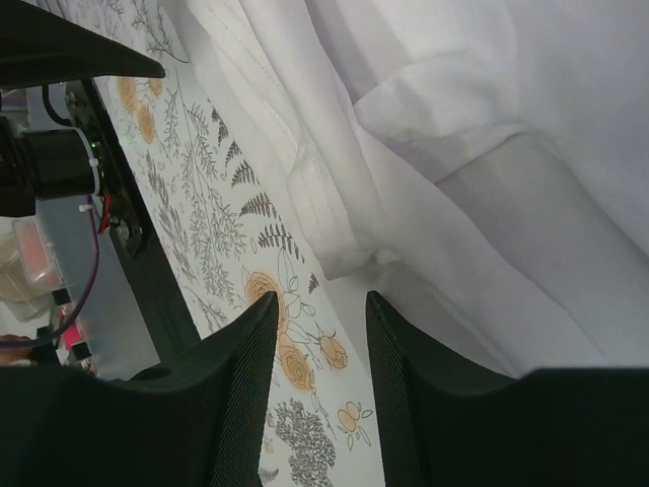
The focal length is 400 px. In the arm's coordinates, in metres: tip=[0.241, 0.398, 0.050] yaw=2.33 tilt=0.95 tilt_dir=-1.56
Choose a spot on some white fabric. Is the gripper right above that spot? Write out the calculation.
White fabric: pixel (447, 78)
Where the gripper would land: (373, 278)
Gap right in the image ≈ 0.036 m
Gap up in the image ≈ 0.075 m
Image right, in the arm's axes = (cos(yaw), sin(yaw)) = (cos(2.33), sin(2.33)) = (-0.688, 0.725)
Image up, in the arm's axes = (-sin(yaw), cos(yaw)) = (-0.725, -0.688)
Move = gap right · image right + gap up · image up = 0.036 · (-0.688, 0.725) + 0.075 · (-0.725, -0.688) = (-0.079, -0.025) m
Goal = tip + move = (0.241, 0.398) + (-0.079, -0.025) = (0.162, 0.373) m
Distance to move = √((-0.079)² + (-0.025)²) = 0.083 m
Lined up (within 0.02 m)? 0.083 ≥ 0.02, so no
